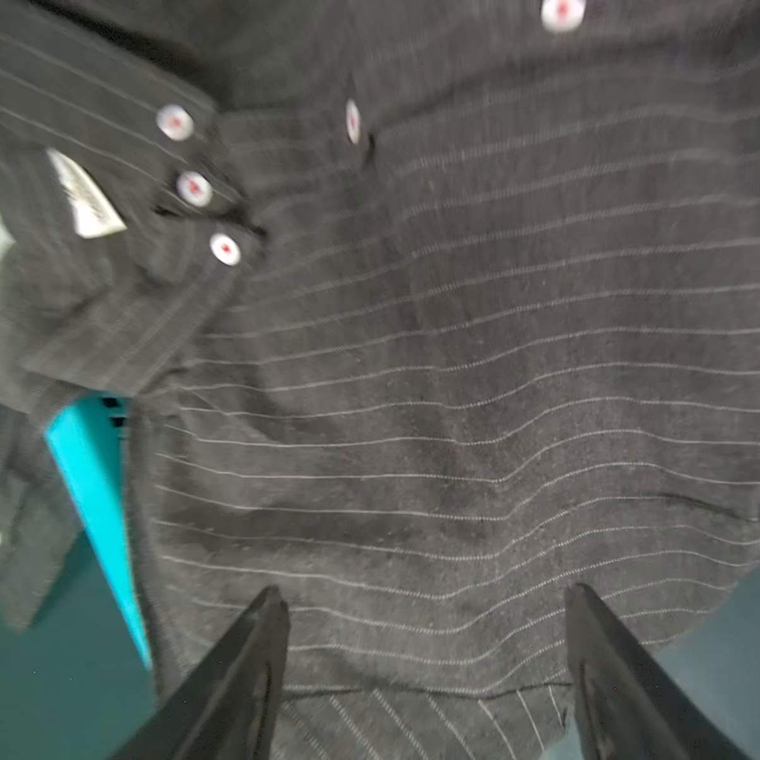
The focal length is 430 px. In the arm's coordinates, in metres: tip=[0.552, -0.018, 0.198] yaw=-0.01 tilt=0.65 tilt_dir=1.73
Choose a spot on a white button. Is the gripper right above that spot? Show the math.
White button: at (174, 120)
Going straight down, the gripper lands at: (427, 550)
Offset right in the picture ≈ -0.086 m
Offset up in the picture ≈ 0.143 m
Picture right, in the arm's axes = (cos(yaw), sin(yaw)) = (cos(-0.01), sin(-0.01)) = (1.000, -0.010)
Picture up, in the arm's axes = (-sin(yaw), cos(yaw)) = (0.010, 1.000)
Move = offset right × picture right + offset up × picture up = -0.086 × (1.000, -0.010) + 0.143 × (0.010, 1.000) = (-0.085, 0.144) m
Goal = tip + move = (0.552, -0.018) + (-0.085, 0.144) = (0.467, 0.126) m
Distance to move = √((-0.085)² + 0.144²) = 0.167 m
Lined up (within 0.02 m)? 0.167 ≥ 0.02, so no
